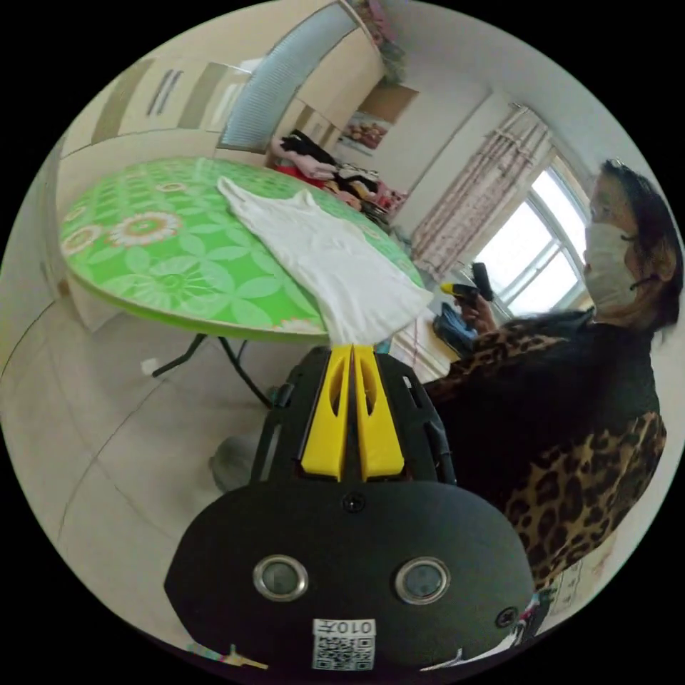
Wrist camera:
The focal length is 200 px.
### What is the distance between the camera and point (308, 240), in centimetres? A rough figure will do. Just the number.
35

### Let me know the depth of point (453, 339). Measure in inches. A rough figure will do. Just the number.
49

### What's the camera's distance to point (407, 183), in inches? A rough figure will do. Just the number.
66

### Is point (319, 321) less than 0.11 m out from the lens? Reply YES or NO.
NO

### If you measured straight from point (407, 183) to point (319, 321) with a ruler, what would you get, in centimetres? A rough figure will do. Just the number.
239

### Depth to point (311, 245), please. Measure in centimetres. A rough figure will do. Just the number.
34

